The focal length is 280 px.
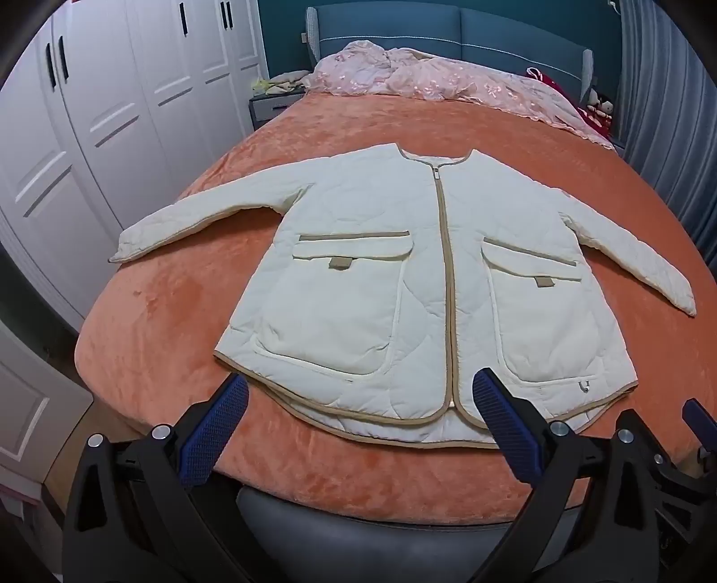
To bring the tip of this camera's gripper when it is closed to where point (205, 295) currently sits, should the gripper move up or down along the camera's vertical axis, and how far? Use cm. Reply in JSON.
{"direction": "up", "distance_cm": 3.0}

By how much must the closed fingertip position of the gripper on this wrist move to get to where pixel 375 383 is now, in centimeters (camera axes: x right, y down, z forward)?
(1.6, 4.9, 11.4)

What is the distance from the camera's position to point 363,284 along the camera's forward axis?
0.321 m

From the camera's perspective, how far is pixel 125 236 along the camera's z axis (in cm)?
43.8

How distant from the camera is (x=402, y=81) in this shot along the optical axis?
1042 mm

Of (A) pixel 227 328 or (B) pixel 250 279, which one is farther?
(B) pixel 250 279

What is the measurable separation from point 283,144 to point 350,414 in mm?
730

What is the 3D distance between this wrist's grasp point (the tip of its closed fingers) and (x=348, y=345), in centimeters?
14.0

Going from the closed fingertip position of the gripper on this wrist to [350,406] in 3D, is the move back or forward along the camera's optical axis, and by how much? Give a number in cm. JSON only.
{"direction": "forward", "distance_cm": 10.2}

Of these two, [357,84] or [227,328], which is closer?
[227,328]

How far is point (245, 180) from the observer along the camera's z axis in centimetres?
48.7

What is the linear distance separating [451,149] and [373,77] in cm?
84.6

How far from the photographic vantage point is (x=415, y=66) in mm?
1021

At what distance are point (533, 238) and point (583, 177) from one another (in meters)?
0.551

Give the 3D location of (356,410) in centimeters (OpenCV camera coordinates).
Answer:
(-0.2, 10.5, 23.1)

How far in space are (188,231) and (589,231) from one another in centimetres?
71.7

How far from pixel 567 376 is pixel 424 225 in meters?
0.286

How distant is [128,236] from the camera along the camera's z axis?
1.434 feet

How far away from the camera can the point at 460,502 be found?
0.188 m

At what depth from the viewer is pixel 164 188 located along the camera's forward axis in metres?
1.027

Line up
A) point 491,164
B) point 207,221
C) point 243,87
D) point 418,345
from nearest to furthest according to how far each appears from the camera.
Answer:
point 418,345 → point 207,221 → point 491,164 → point 243,87

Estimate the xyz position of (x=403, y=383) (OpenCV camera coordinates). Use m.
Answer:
(0.041, 0.084, 0.243)

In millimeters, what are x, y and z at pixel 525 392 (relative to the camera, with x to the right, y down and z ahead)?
(165, 99, 224)

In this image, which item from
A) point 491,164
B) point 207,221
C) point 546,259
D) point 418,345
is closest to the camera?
point 418,345

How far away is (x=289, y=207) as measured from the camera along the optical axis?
0.438 meters

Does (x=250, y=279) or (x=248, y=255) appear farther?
(x=248, y=255)

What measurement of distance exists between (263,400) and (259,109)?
77.33 inches
